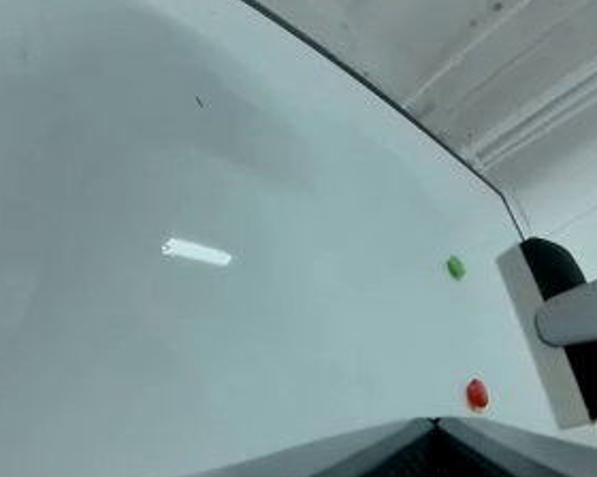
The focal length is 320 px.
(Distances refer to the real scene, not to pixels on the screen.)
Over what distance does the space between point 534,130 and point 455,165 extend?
184.5 cm

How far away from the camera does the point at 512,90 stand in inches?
82.96

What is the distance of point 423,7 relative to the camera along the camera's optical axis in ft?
6.670

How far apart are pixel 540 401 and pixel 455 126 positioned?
2716 mm

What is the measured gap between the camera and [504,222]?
65.5cm

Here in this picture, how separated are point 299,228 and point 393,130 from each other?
0.322 metres

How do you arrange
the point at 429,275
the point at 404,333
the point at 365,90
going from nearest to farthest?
the point at 404,333, the point at 429,275, the point at 365,90

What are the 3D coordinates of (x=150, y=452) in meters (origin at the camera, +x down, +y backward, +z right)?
(0.088, -0.127, -0.069)

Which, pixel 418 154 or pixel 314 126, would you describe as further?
pixel 418 154

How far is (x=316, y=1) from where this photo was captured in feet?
6.777

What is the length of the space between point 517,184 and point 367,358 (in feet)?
8.958

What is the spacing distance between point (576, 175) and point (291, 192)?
262.3cm

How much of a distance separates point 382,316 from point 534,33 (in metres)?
2.780

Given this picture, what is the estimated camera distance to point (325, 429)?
0.564 ft

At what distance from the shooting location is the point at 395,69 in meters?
2.440

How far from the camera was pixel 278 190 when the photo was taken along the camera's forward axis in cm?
26.1

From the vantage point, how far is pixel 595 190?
164.6 centimetres

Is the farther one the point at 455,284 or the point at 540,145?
the point at 540,145

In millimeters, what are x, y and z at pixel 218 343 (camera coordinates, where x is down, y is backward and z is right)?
(54, -172, -43)

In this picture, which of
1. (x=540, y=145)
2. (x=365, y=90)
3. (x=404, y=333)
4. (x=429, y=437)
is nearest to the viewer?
(x=429, y=437)

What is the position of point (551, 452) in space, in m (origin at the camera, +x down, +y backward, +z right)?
(0.056, -0.054, 0.059)

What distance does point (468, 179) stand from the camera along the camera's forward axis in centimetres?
63.1

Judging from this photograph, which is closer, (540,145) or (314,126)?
(314,126)
